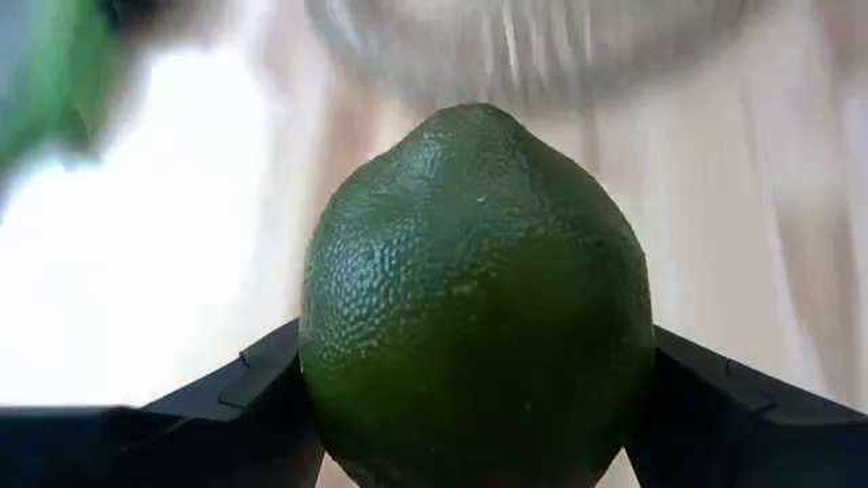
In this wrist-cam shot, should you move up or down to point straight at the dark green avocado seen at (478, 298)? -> up
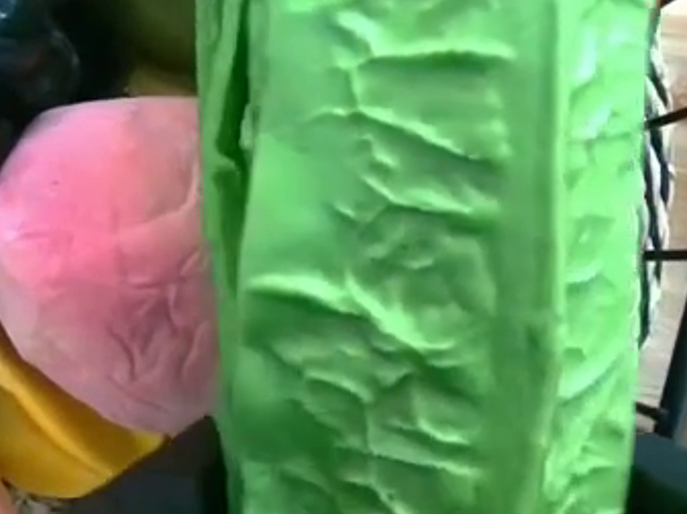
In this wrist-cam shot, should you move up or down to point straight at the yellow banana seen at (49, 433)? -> down
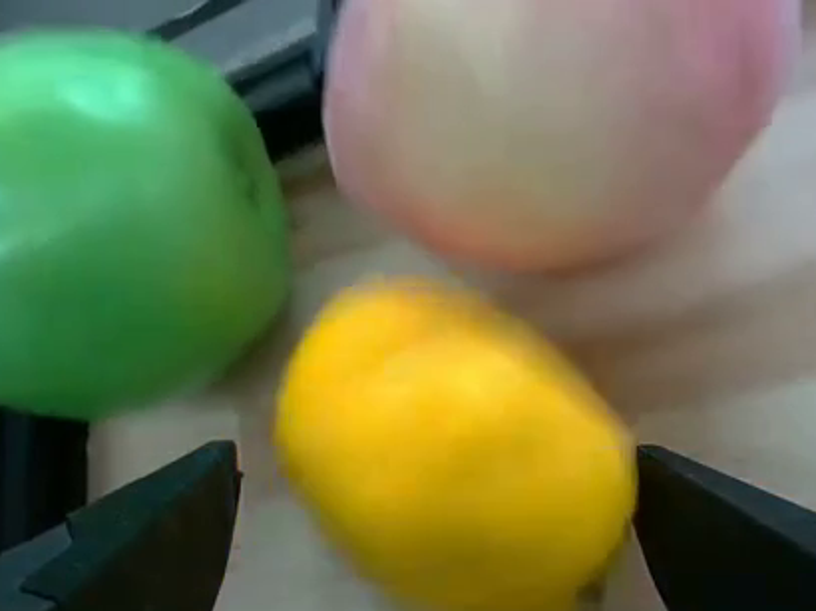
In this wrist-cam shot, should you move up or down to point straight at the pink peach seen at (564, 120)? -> up
